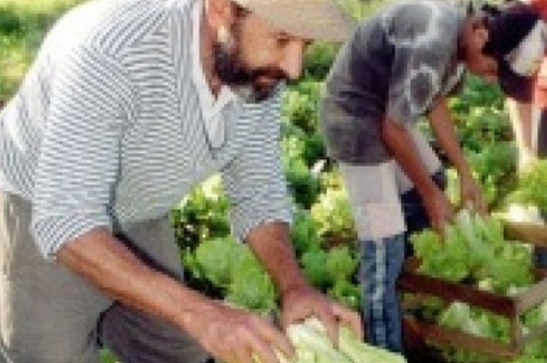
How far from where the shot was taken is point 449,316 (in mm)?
4618

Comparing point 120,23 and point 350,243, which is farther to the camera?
point 350,243

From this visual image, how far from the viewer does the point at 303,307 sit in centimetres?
263

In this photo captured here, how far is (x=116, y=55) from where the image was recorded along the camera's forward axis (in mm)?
2443

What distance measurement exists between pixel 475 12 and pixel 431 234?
1082 millimetres

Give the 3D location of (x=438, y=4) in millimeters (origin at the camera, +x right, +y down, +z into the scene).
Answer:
(597, -641, 3754)

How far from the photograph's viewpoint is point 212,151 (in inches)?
108

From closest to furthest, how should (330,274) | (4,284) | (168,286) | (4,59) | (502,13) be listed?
(168,286), (4,284), (502,13), (330,274), (4,59)

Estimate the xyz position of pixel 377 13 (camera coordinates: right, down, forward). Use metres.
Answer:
(0.40, -0.64, 3.96)

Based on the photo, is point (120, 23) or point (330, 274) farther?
point (330, 274)

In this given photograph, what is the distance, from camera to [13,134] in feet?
9.13

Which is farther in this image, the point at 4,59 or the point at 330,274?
the point at 4,59

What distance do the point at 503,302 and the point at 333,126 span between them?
3.15ft

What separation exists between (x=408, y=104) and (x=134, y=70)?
1.52 m

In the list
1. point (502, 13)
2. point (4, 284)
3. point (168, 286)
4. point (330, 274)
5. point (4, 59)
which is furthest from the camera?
point (4, 59)

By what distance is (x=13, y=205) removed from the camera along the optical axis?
2.84 metres

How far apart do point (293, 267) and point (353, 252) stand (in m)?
3.19

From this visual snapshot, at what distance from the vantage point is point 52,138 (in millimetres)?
2424

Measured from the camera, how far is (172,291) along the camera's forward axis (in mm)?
2319

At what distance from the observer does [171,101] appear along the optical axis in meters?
2.55

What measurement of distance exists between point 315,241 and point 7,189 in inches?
138

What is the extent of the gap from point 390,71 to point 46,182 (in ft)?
6.12

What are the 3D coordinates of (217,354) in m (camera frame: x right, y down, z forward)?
(-0.12, 0.37, 2.27)
